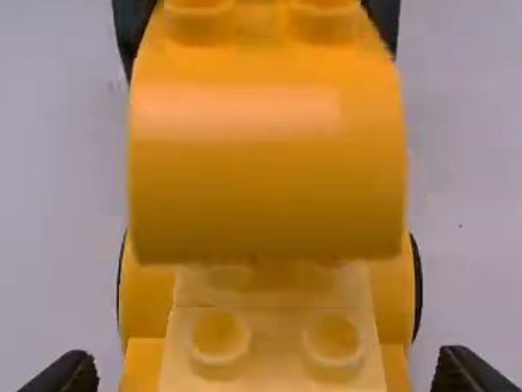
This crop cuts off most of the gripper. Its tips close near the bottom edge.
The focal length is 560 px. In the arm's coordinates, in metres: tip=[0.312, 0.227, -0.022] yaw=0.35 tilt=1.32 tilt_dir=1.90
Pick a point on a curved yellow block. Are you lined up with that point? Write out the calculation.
Curved yellow block: pixel (266, 159)
Spot straight below the gripper: (271, 381)
Gap right in the image ~ -0.003 m
Gap up in the image ~ -0.003 m
Image right, in the arm's axes = (cos(yaw), sin(yaw)) = (cos(0.35), sin(0.35)) = (0.939, 0.343)
Image up, in the arm's axes = (-sin(yaw), cos(yaw)) = (-0.343, 0.939)
Move = gap right * image right + gap up * image up = -0.003 * (0.939, 0.343) + (-0.003) * (-0.343, 0.939) = (-0.002, -0.004) m
Goal = tip + move = (0.312, 0.227) + (-0.002, -0.004) = (0.310, 0.223) m
Distance to move = sqrt((-0.002)**2 + (-0.004)**2) = 0.004 m
Lined up (within 0.02 m)? 0.004 < 0.02, so yes
